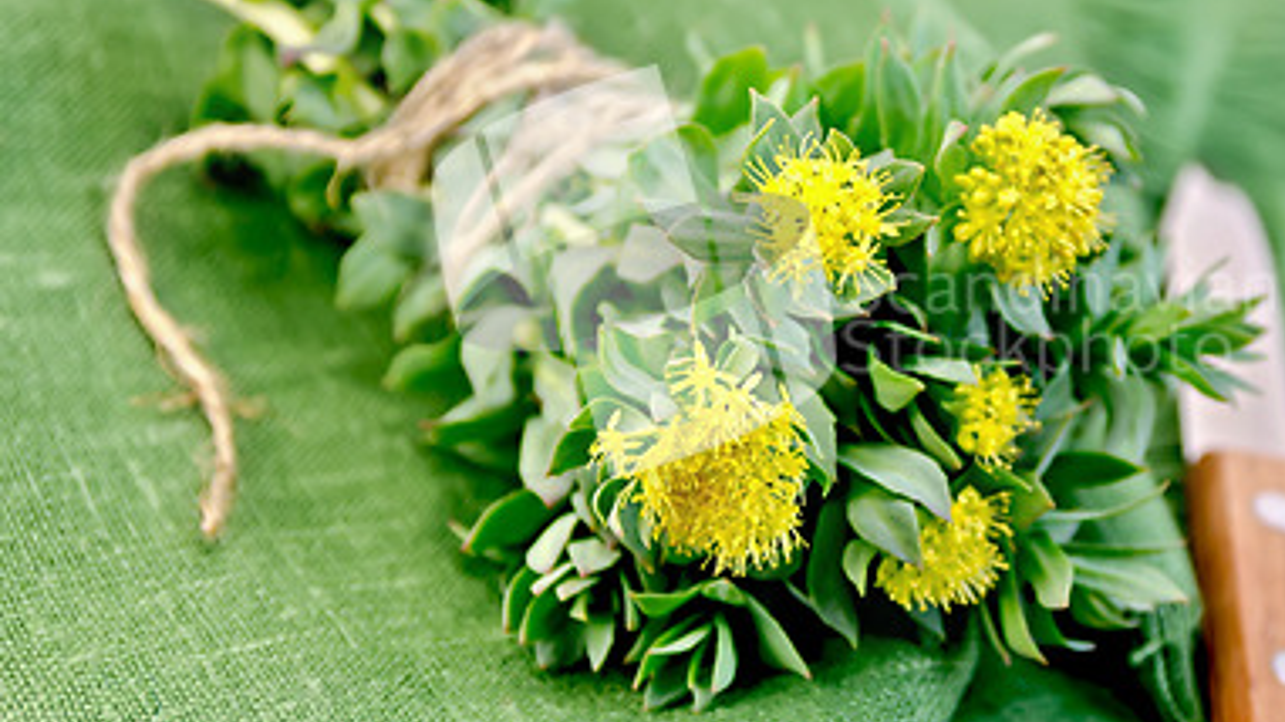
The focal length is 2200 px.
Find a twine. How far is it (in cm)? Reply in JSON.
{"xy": [362, 153], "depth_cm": 37.2}
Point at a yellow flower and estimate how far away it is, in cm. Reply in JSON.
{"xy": [716, 470], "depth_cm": 31.1}
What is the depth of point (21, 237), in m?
0.363
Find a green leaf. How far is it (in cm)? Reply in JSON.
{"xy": [831, 571], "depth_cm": 33.8}
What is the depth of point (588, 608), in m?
0.340
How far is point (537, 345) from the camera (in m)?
0.354
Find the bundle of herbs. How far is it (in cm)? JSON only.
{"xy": [703, 285], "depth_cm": 32.7}
